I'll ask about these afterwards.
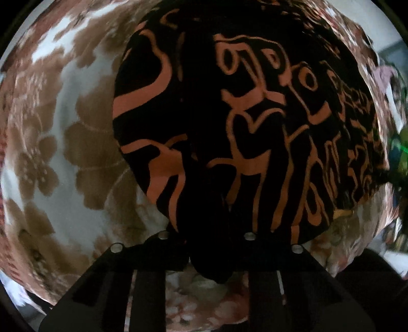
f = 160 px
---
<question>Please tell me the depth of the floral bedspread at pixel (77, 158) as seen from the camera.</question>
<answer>11.1 cm</answer>
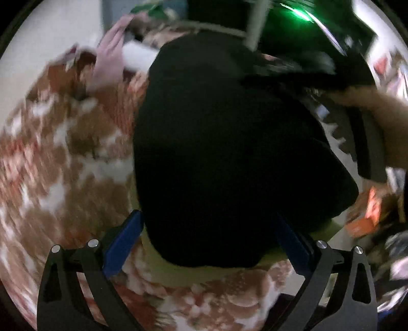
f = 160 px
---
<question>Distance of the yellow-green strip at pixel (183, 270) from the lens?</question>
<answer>16.7 cm</answer>
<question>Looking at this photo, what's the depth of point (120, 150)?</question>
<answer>35.6 cm</answer>
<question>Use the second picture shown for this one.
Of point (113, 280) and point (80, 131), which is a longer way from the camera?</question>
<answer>point (80, 131)</answer>
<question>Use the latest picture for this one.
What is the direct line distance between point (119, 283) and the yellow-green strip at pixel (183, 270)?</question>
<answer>18.0 cm</answer>
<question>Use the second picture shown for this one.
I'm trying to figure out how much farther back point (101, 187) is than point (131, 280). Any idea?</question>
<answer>8.2 cm</answer>
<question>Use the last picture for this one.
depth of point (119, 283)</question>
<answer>21.2 cm</answer>
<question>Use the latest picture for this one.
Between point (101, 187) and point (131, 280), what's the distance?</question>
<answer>21.5 cm</answer>
